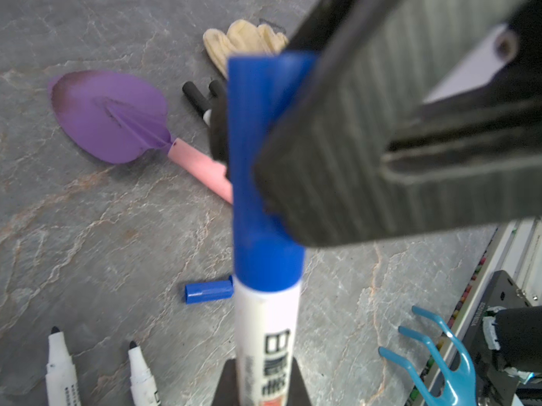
> To tow the purple trowel toward the nearer side edge of the picture, do you pull it left?
yes
> Which half of the frame is the worse place to drop a tool that must not touch the purple trowel, right or left?
left
